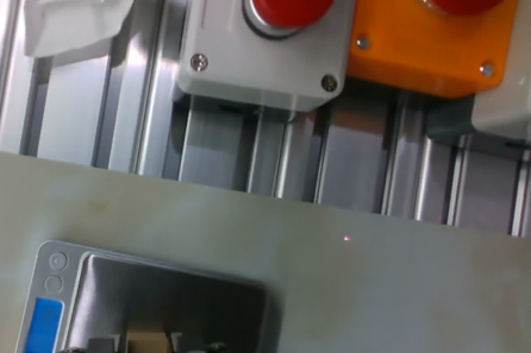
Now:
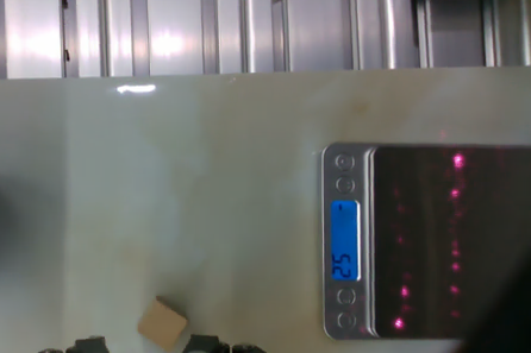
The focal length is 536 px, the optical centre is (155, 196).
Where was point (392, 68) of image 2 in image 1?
[139, 174]
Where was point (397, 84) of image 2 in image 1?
[139, 192]
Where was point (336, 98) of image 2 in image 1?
[75, 193]
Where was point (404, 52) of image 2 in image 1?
[154, 160]
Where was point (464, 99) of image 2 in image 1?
[203, 219]
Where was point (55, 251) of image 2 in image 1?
out of view
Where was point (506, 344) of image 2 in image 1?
out of view
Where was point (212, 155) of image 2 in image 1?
out of view
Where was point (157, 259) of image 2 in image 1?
out of view
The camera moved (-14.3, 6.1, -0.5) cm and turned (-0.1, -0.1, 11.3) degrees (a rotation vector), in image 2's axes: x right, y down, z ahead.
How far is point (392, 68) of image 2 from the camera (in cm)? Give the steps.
Same point in image 1: (139, 174)
Lens distortion: small
Without the rotation = (139, 174) rotated by (0.1, 0.1, -11.3) degrees = (136, 177)
Disparity in x = 136 - 392 = -256 px
Pixels from centre = 136 - 155 = -19 px
Depth = (focal length * move right - pixels from centre * move ahead) / disparity = (536 * (-14.3) - (-19) * (-0.5)) / (-256) = (-7664.8 - 9.5) / (-256) = -7674.3 / (-256) = 30.0 cm
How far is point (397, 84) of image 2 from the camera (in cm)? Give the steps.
Same point in image 1: (139, 192)
Lens distortion: small
Without the rotation = (139, 192) rotated by (0.1, 0.1, -11.3) degrees = (139, 194)
Disparity in x = 139 - 397 = -258 px
Pixels from centre = 139 - 155 = -16 px
Depth = (focal length * move right - pixels from centre * move ahead) / disparity = (536 * (-14.3) - (-16) * (-0.5)) / (-258) = (-7664.8 - 8) / (-258) = -7672.8 / (-258) = 29.7 cm
